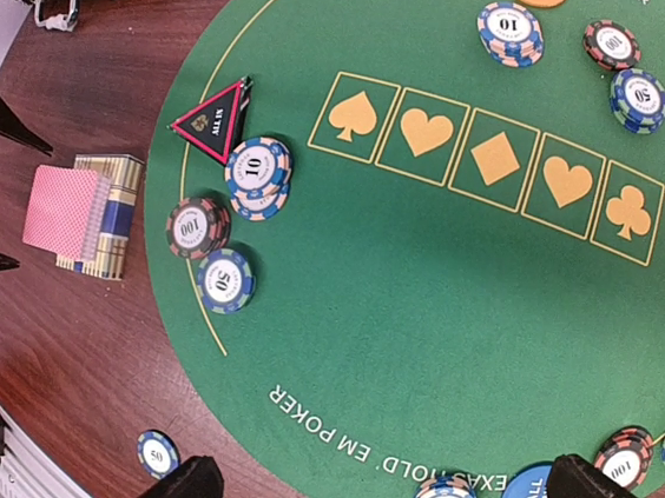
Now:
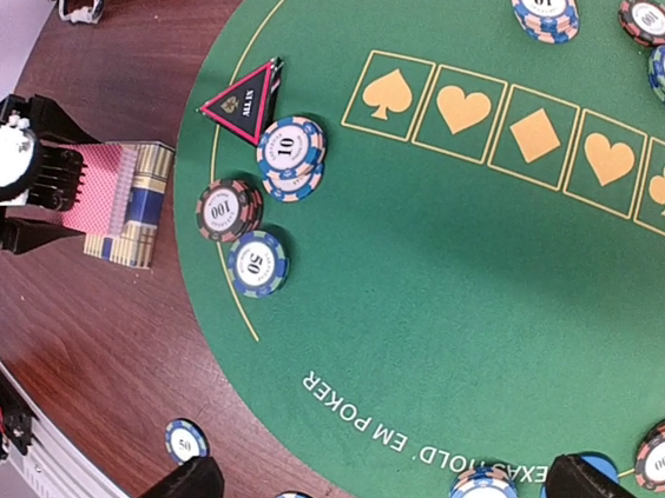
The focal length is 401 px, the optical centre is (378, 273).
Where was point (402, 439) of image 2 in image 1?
[366, 450]
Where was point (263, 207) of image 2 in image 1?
[231, 226]
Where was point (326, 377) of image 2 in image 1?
[291, 390]
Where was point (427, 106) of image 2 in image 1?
[391, 128]
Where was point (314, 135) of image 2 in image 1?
[280, 156]
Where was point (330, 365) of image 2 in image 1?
[296, 379]
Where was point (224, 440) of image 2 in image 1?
[195, 451]
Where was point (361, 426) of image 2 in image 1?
[326, 438]
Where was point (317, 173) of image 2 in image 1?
[283, 193]
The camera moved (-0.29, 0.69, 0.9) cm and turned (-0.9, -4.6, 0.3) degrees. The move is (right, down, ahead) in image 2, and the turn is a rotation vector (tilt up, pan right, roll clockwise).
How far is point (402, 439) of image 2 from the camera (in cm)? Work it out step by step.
Same point in image 1: (366, 450)
Lens distortion: too large to triangulate
Depth by eye: about 21.8 cm
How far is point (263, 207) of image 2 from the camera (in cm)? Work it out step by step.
Same point in image 1: (231, 226)
Lens distortion: too large to triangulate
Depth by eye: about 24.0 cm
